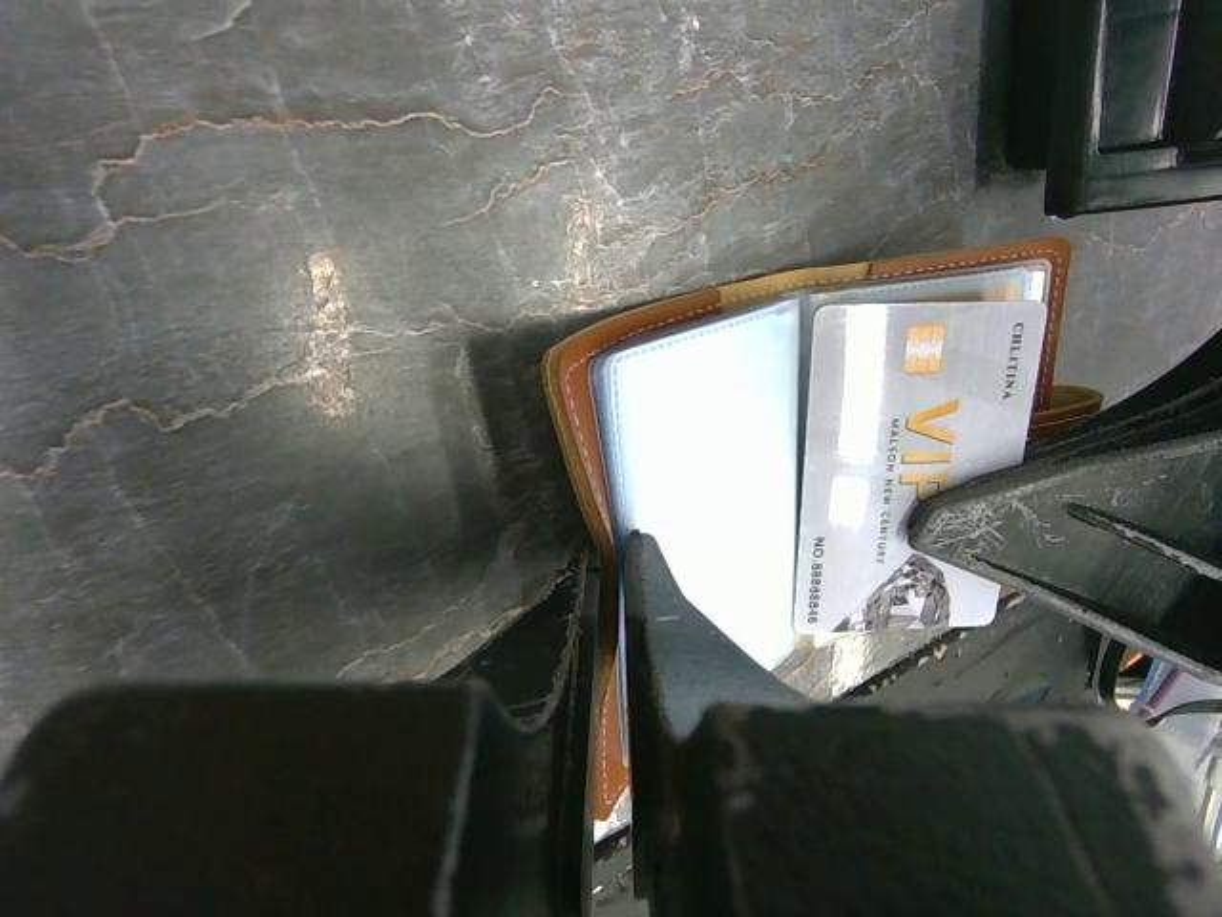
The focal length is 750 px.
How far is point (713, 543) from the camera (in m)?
0.168
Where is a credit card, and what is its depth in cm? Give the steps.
Location: (923, 386)
Endpoints: (802, 460), (989, 471)
Apparent span = √((989 - 802)² + (471 - 460)²) = 187 px
Real span ≈ 4.7 cm
Distance = focal length · real span / apparent span = 750 · 4.7 / 187 = 18.9 cm
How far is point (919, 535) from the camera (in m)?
0.181
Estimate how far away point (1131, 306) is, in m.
0.320
